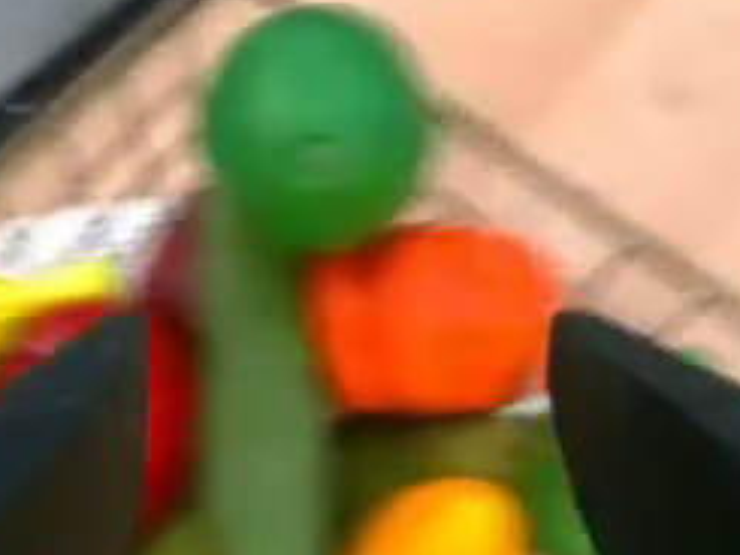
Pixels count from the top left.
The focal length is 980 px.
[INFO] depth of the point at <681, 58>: 19.3 inches.
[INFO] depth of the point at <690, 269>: 17.4 inches.
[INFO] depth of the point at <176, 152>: 16.5 inches.
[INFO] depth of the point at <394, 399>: 11.0 inches.
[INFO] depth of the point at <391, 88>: 10.0 inches.
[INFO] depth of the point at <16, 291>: 9.7 inches.
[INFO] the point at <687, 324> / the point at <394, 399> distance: 7.9 inches.
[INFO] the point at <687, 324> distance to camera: 17.1 inches.
